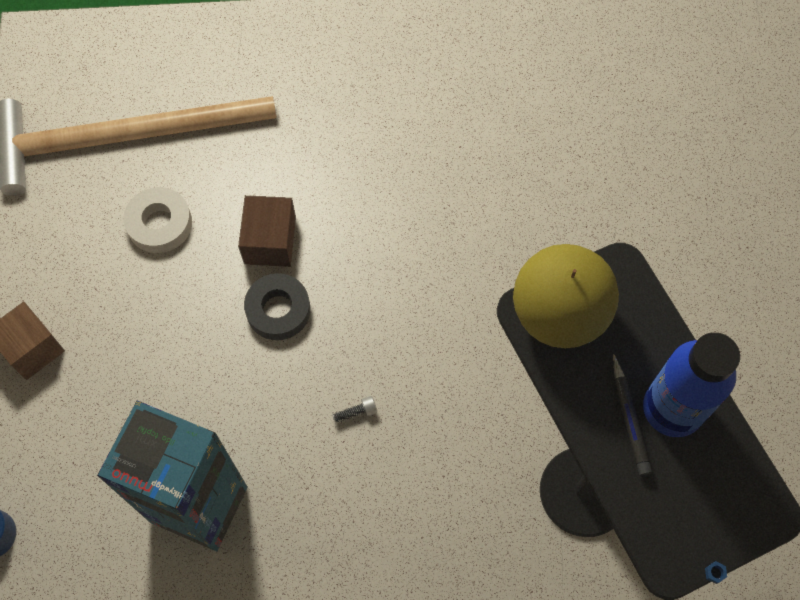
Operator: In terms of depth, which comes first from the camera: the hammer at [110, 132] or the bottle at [692, 384]?
Robot: the bottle
Operator: Give the 3D distance separating the hammer at [110, 132] and the box at [175, 475]. I need it in cm.
Robot: 48.4 centimeters
Operator: Distance from the spot at pixel [716, 321] to the bottle at [692, 384], in cm?
Robot: 44.7 centimeters
Operator: How far off is the box at [175, 475] from whoever took this picture, in cm?
Robot: 86.2 centimeters
Operator: How far is the spot at pixel [151, 191] located from the spot at pixel [305, 308], in cm?
Robot: 22.0 centimeters
Operator: For this image, determine the depth of the spot at pixel [498, 332]. I need it in cm.
Robot: 112.3 centimeters
Operator: distance from camera to the spot at pixel [305, 308], in cm?
Robot: 111.3 centimeters
Operator: How far does the spot at pixel [151, 191] lie from the point of view of this shot, in cm?
Robot: 116.6 centimeters
